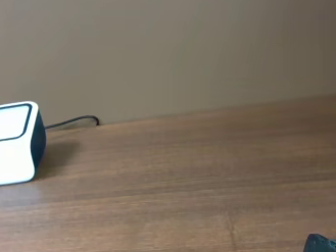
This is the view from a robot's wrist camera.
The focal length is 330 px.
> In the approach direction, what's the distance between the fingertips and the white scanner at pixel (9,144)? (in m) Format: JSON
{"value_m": 0.356}
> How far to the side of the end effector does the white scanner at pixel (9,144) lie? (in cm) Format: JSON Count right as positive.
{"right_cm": -19.6}
